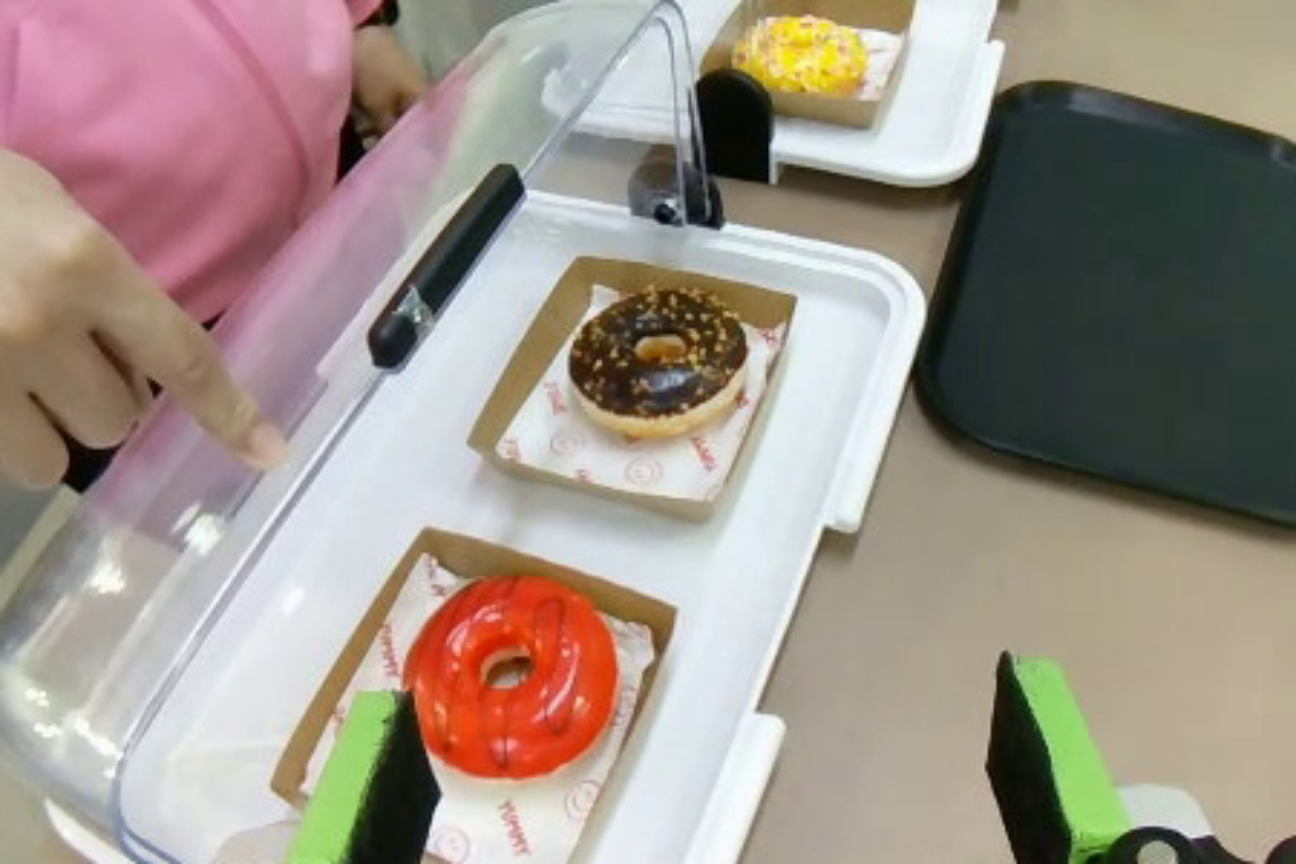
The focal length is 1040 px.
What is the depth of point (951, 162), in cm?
62.7
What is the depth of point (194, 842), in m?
0.42
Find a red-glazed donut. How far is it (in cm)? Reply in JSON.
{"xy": [534, 727], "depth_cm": 40.4}
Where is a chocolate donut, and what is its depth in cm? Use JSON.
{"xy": [663, 355], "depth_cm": 53.6}
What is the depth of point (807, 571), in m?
0.47
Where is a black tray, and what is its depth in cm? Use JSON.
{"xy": [1141, 312], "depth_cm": 56.3}
